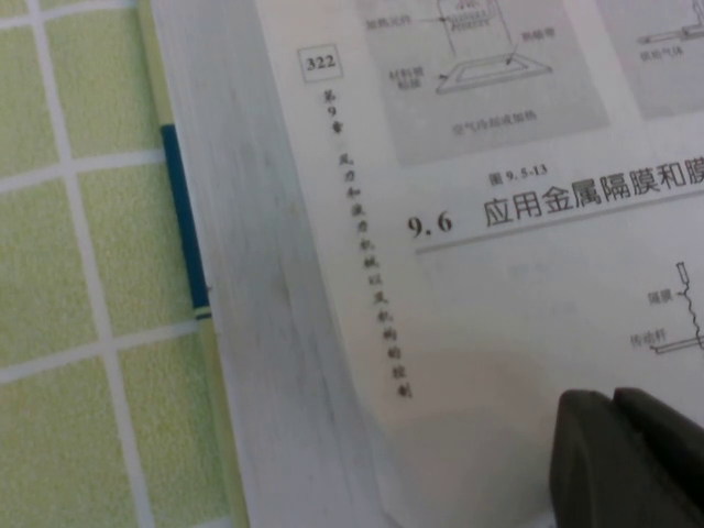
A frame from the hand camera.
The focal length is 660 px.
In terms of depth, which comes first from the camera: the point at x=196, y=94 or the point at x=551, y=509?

point at x=551, y=509

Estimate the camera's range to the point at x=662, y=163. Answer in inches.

5.7

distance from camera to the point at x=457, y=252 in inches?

5.4

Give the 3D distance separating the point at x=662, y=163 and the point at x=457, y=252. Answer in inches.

2.0

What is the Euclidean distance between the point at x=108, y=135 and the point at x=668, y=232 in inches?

4.9

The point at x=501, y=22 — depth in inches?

6.0

